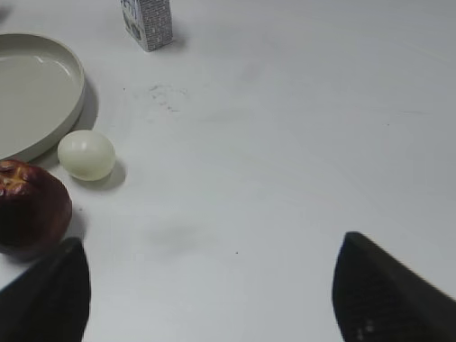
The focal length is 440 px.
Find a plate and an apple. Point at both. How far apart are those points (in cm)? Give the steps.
Plate: pixel (64, 114), depth ≈ 45.0 cm
Apple: pixel (22, 207), depth ≈ 31.1 cm
Offset across the image ≈ 8.8 cm
Depth offset = 45.0 - 31.1 = 13.9 cm
Total distance = √(offset across the image² + depth offset²) = √(8.8² + 13.9²) = 16.5 cm
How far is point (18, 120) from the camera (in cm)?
45.1
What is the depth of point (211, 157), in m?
0.409
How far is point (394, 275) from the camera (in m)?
0.094
